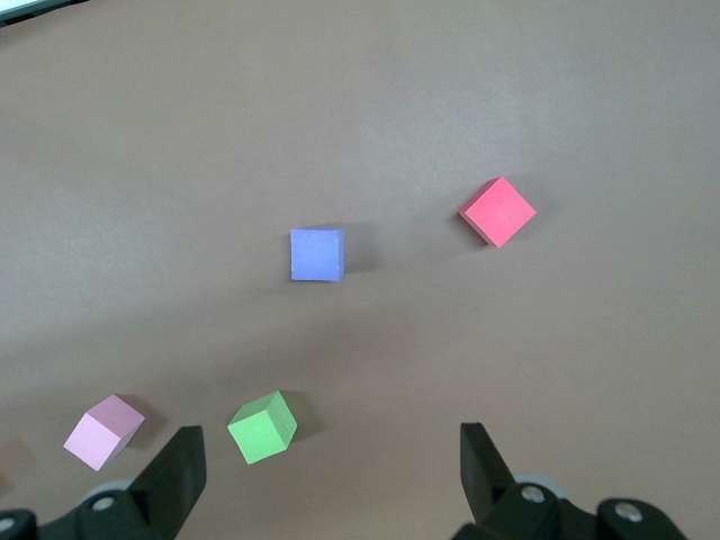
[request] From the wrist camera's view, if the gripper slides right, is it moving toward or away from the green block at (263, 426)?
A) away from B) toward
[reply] A
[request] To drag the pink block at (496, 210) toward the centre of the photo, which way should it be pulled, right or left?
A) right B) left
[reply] B
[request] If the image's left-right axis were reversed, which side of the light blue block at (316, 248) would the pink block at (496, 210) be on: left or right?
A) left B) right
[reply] A
